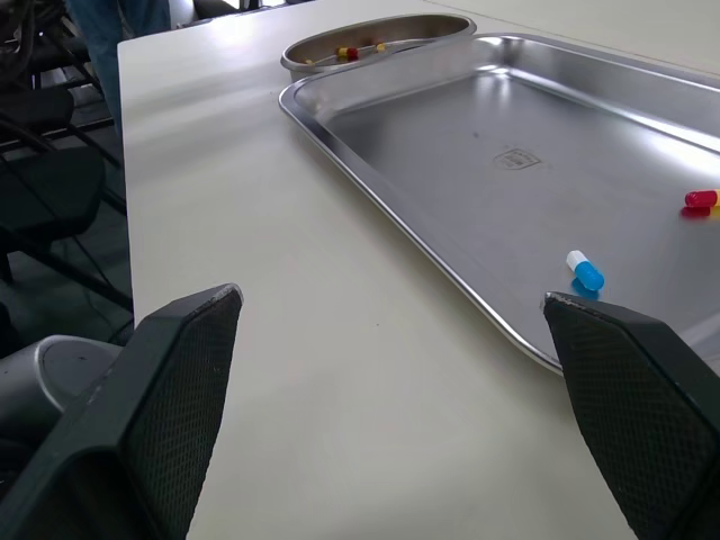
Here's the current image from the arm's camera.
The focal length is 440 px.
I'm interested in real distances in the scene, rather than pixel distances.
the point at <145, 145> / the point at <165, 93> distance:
0.113 m
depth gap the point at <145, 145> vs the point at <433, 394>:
0.185 m
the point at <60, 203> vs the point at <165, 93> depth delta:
0.533 m
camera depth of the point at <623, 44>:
0.356 m
